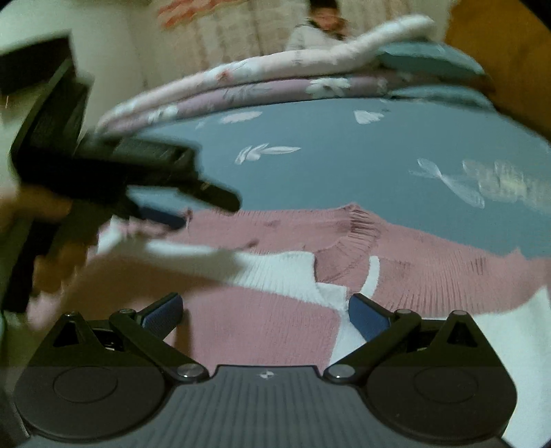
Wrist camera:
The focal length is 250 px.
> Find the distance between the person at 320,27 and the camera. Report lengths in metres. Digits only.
1.136
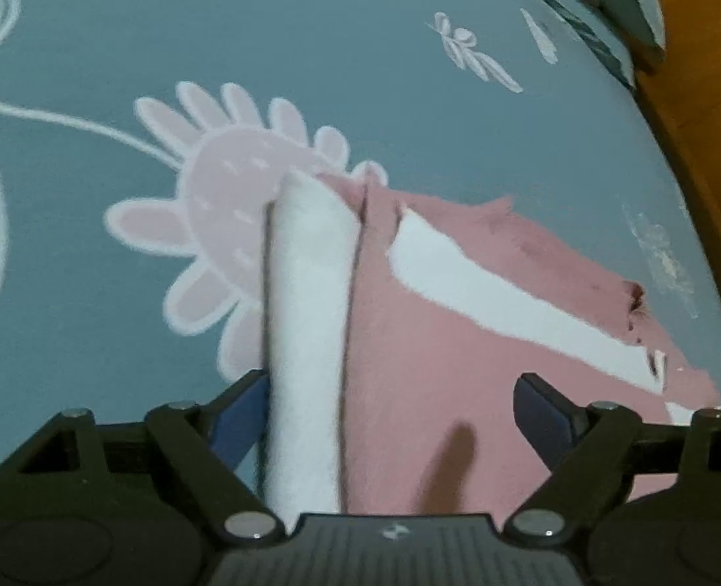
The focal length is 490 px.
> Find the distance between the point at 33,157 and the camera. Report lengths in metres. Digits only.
0.128
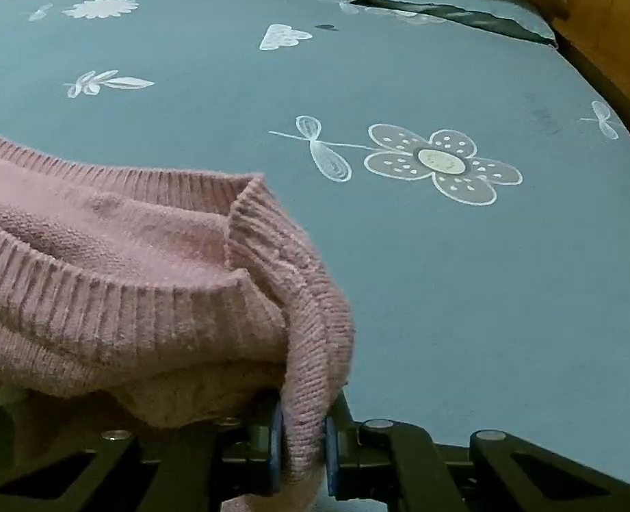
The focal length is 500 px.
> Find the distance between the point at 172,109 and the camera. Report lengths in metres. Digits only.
0.524
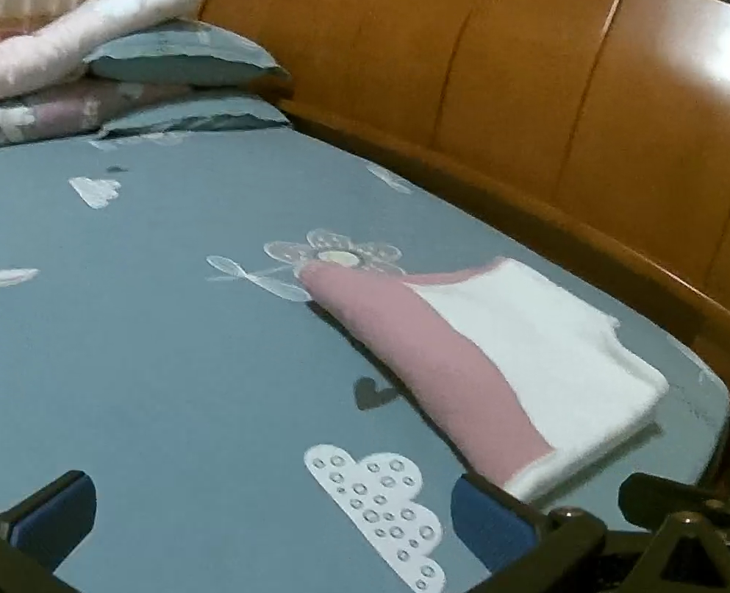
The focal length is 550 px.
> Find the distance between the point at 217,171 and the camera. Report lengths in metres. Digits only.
0.857
